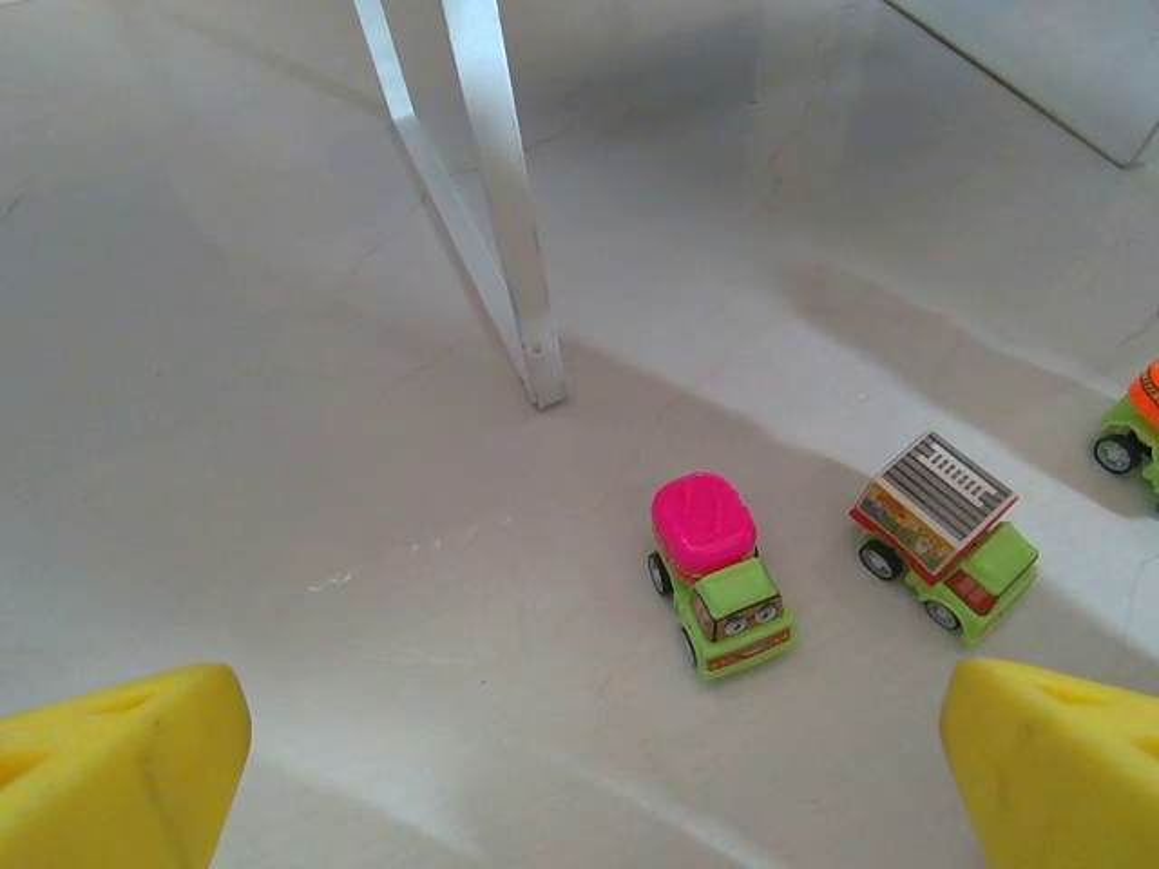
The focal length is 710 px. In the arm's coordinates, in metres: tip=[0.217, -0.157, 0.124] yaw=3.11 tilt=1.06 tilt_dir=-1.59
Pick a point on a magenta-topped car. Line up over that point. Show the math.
Magenta-topped car: pixel (716, 571)
Where the gripper would land: (607, 814)
Error right in the picture ≈ 0.031 m
Error up in the picture ≈ 0.054 m
Picture right, in the arm's axes = (cos(yaw), sin(yaw)) = (cos(3.11), sin(3.11)) = (-1.000, 0.032)
Picture up, in the arm's axes = (-sin(yaw), cos(yaw)) = (-0.032, -1.000)
Move = error right × picture right + error up × picture up = 0.031 × (-1.000, 0.032) + 0.054 × (-0.032, -1.000) = (-0.033, -0.053) m
Target = tip + move = (0.217, -0.157) + (-0.033, -0.053) = (0.184, -0.210) m
Length of the move = √((-0.033)² + (-0.053)²) = 0.062 m
Lined up before moving (within 0.02 m)? 0.062 ≥ 0.02, so no
